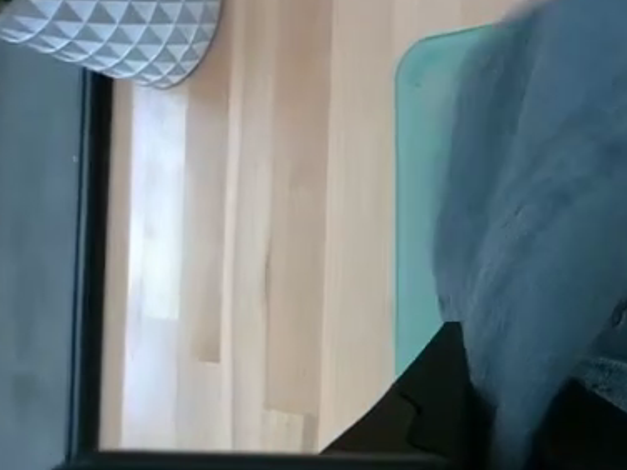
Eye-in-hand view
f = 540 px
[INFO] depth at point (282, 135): 39.4cm
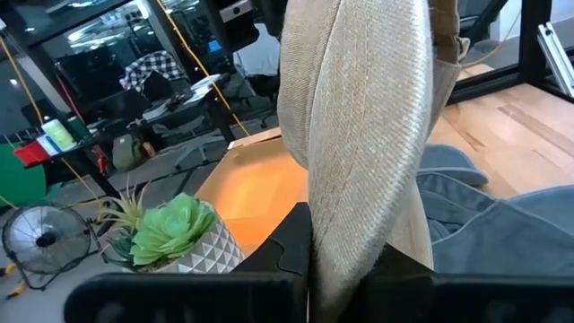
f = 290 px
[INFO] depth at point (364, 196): 6.6cm
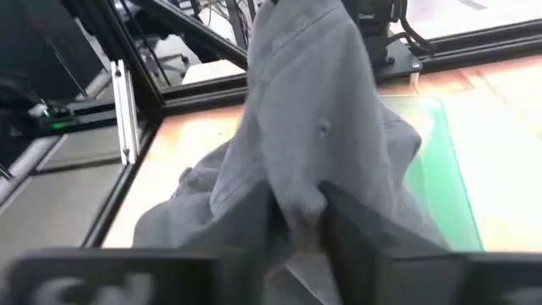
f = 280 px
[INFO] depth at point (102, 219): 33.2cm
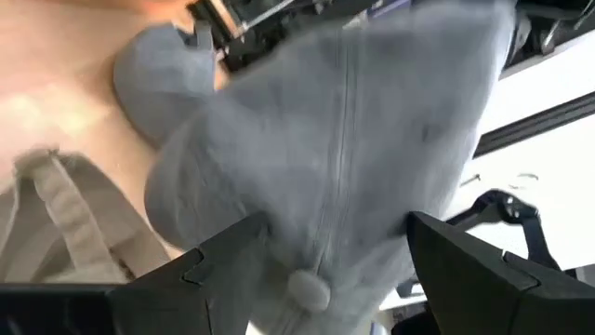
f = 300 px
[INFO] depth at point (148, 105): 30.0cm
